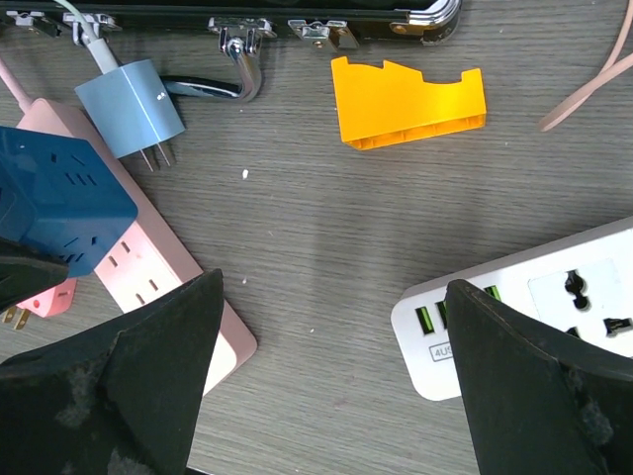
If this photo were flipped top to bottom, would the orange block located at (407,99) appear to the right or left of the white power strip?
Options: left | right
left
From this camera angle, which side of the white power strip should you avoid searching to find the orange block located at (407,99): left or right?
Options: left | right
right
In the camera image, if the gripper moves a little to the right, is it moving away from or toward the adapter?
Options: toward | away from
away from
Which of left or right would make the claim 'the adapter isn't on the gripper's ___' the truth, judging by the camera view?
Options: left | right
right
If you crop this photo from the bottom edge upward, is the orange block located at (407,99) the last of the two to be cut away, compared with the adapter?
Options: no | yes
yes
